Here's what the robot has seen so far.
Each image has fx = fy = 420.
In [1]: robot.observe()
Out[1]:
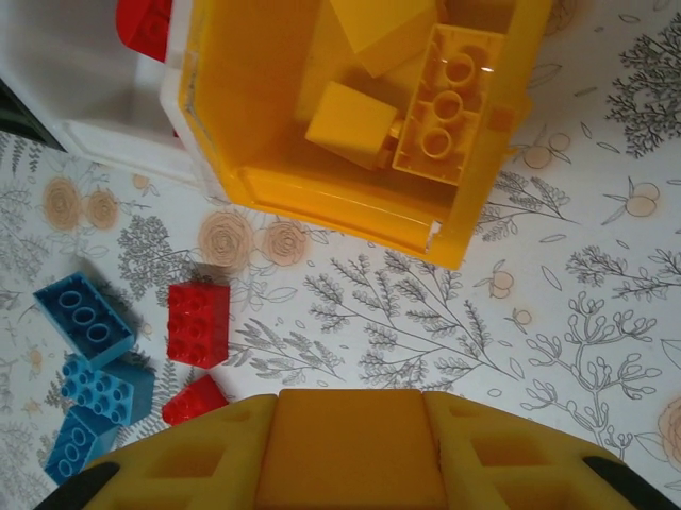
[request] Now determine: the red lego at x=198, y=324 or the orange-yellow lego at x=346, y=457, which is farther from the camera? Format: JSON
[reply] {"estimate": "red lego"}
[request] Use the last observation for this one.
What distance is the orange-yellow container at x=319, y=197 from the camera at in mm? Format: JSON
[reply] {"estimate_mm": 184}
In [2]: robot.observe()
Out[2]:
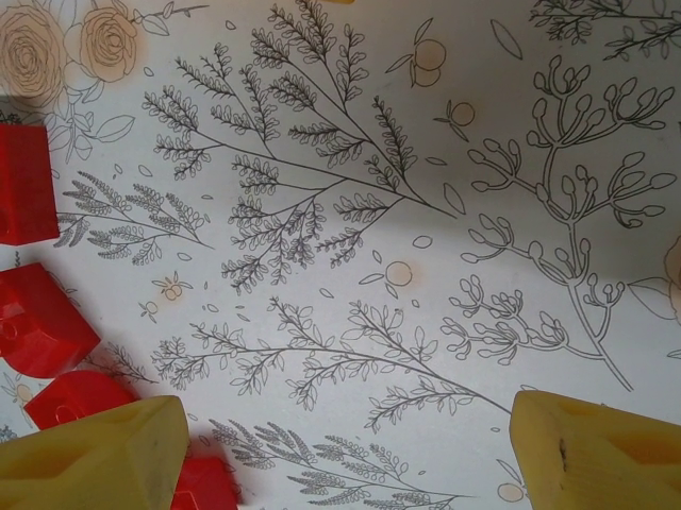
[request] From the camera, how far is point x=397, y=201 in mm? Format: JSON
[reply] {"estimate_mm": 137}
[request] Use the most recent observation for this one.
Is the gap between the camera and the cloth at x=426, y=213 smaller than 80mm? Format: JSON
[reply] {"estimate": false}
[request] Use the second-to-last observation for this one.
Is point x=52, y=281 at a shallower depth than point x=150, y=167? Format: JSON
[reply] {"estimate": false}
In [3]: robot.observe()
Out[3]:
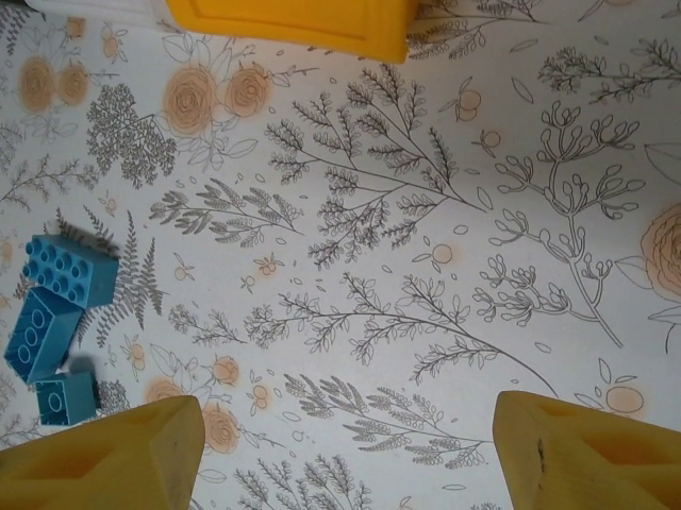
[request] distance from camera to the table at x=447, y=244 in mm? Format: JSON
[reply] {"estimate_mm": 192}
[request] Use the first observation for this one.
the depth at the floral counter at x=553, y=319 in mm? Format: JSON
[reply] {"estimate_mm": 196}
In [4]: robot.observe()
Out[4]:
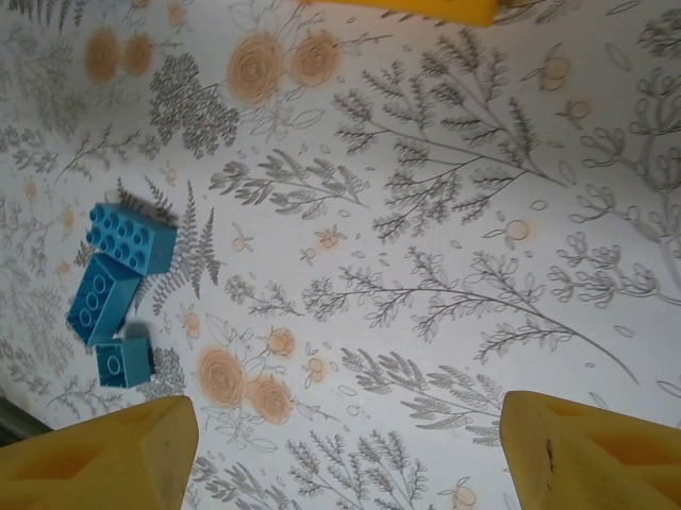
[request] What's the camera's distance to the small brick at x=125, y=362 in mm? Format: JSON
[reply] {"estimate_mm": 282}
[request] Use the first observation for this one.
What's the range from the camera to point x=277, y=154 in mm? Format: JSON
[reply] {"estimate_mm": 215}
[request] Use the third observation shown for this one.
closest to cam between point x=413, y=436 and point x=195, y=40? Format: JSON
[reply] {"estimate": "point x=413, y=436"}
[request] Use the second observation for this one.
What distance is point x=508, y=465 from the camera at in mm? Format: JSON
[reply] {"estimate_mm": 147}
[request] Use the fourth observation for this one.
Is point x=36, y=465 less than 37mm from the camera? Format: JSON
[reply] {"estimate": false}
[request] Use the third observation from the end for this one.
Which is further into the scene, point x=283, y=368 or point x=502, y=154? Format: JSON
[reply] {"estimate": "point x=283, y=368"}
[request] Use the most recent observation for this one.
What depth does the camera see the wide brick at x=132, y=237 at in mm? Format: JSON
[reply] {"estimate_mm": 269}
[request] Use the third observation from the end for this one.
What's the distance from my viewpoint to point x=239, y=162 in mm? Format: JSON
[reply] {"estimate_mm": 151}
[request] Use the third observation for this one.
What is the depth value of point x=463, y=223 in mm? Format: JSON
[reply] {"estimate_mm": 188}
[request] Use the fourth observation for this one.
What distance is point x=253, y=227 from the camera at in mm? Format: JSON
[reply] {"estimate_mm": 252}
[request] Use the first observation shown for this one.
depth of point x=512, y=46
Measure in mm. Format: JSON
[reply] {"estimate_mm": 123}
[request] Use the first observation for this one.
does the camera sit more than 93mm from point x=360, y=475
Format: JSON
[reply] {"estimate": false}
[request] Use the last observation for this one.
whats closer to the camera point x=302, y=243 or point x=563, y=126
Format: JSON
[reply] {"estimate": "point x=563, y=126"}
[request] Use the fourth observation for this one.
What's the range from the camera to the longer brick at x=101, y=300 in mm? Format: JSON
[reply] {"estimate_mm": 294}
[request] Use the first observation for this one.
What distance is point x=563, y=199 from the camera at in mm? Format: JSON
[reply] {"estimate_mm": 190}
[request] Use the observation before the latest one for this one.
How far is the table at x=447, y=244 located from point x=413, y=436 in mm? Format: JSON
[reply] {"estimate_mm": 96}
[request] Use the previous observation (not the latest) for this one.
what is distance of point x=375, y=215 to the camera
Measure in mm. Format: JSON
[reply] {"estimate_mm": 204}
